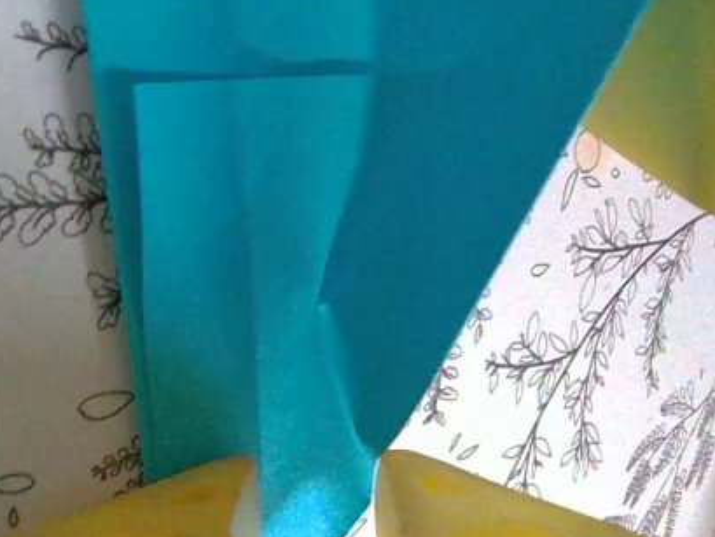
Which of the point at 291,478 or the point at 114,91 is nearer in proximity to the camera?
the point at 114,91

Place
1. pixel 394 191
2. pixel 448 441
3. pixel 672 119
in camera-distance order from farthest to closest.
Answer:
pixel 448 441
pixel 394 191
pixel 672 119

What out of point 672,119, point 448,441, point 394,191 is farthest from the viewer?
point 448,441

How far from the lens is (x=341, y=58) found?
8.5cm

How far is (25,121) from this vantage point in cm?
7.2

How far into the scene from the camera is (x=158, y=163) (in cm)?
7.6

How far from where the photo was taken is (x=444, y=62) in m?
0.083

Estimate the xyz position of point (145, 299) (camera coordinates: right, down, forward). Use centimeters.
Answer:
(-2.5, 0.4, 8.0)

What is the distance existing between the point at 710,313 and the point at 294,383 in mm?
138

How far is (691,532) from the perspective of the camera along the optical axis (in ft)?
0.624

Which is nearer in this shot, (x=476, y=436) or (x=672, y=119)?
(x=672, y=119)

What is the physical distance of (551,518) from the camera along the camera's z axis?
74mm

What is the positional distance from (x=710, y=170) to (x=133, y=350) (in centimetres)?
6.6

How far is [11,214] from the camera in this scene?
0.072 metres

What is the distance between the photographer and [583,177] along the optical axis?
0.143m

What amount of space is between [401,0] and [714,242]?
13.6 cm

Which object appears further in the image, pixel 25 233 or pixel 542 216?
pixel 542 216

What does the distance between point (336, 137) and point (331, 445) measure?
0.143 ft

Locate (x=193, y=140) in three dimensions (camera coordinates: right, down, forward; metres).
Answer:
(-0.019, -0.015, 0.078)

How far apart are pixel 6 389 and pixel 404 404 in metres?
0.051

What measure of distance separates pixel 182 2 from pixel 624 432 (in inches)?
5.41

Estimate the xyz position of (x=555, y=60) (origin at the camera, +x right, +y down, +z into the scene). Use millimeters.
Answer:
(22, -23, 76)

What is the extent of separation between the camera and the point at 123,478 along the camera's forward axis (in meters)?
0.084
